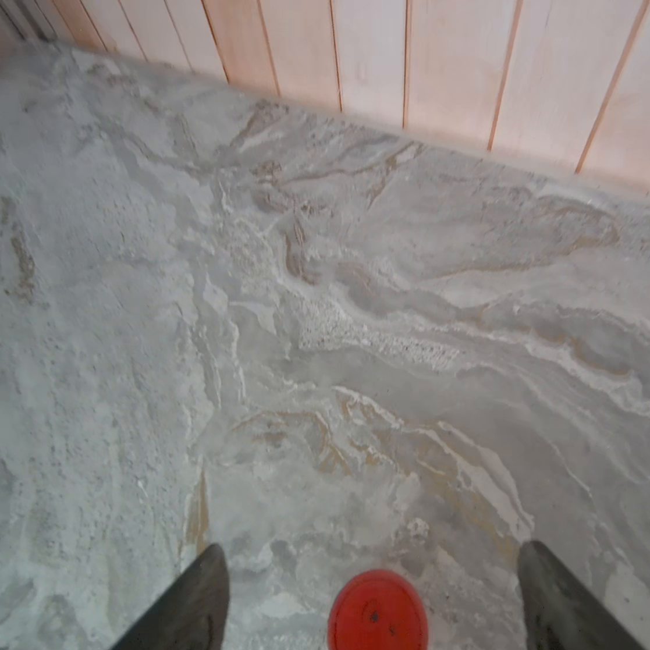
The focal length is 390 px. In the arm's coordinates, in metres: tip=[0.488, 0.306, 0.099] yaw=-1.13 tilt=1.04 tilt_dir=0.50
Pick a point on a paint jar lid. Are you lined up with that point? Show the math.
Paint jar lid: at (379, 619)
Spot straight below the gripper: (392, 580)
Offset right in the image ~ -0.004 m
Offset up in the image ~ -0.011 m
Image right, in the arm's axes = (cos(yaw), sin(yaw)) = (cos(-1.13), sin(-1.13)) = (0.427, -0.904)
Image up, in the arm's axes = (-sin(yaw), cos(yaw)) = (0.904, 0.427)
Move = offset right * image right + offset up * image up = -0.004 * (0.427, -0.904) + (-0.011) * (0.904, 0.427) = (-0.012, -0.001) m
Goal = tip + move = (0.488, 0.306) + (-0.012, -0.001) = (0.476, 0.305) m
Length of the move = sqrt((-0.012)**2 + (-0.001)**2) = 0.012 m
Lined up (within 0.02 m)? 0.012 < 0.02, so yes
